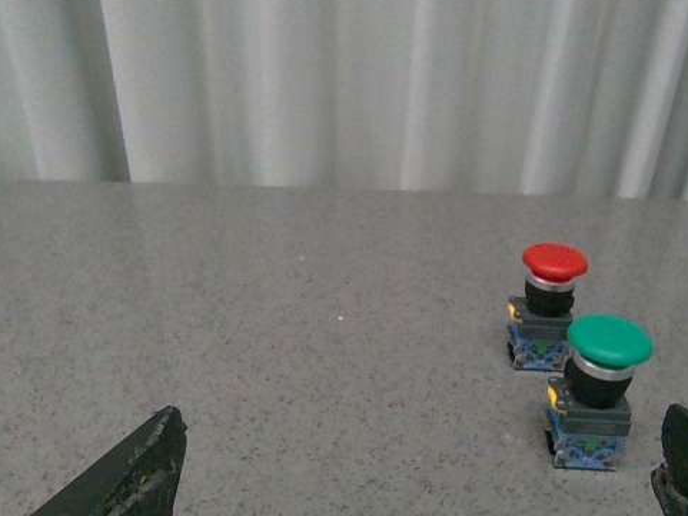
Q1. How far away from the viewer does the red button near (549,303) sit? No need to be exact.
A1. 34 cm.

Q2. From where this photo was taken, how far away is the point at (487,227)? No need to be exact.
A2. 58 cm.

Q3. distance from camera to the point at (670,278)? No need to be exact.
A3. 48 cm.

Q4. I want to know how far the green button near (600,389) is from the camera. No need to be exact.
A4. 26 cm.

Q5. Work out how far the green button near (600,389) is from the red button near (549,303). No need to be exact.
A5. 9 cm.

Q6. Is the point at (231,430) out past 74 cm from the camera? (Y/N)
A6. N.

